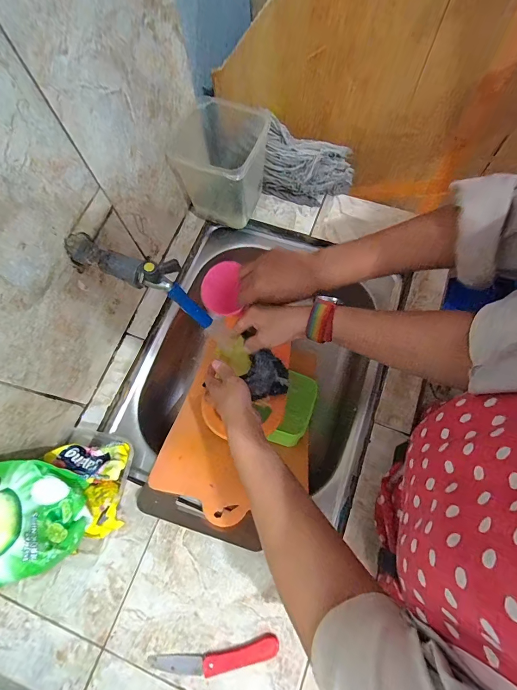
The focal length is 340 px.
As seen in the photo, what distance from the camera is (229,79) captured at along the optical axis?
0.56 metres

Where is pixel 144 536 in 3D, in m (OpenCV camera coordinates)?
(-0.160, 0.269, 0.475)

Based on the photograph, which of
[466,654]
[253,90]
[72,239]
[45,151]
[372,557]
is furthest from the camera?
[253,90]

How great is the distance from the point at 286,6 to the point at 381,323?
0.47m

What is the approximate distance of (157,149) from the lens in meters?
0.49

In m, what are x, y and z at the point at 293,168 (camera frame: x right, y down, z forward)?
(0.062, -0.319, 0.611)

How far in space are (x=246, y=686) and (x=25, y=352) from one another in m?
0.48

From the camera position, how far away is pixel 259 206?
2.125 feet

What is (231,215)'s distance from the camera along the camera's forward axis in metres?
0.60

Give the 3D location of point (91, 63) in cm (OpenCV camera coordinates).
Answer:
(-16.9, -28.5, 34.3)

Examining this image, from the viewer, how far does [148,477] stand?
507mm

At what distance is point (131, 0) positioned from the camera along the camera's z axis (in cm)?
36.2

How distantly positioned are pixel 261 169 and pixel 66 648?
2.530ft

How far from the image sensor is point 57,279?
0.39 metres

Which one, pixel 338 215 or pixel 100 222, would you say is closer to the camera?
pixel 100 222

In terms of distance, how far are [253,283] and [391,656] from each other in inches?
14.83

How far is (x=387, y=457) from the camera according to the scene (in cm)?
49.8

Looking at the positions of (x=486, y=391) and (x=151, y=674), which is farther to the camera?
(x=151, y=674)

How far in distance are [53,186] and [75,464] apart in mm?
353

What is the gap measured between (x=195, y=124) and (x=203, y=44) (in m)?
0.16

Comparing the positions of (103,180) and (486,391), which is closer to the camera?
(486,391)

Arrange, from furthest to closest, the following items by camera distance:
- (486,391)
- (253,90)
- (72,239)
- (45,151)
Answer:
(253,90), (72,239), (45,151), (486,391)

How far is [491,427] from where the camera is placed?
24.0 cm
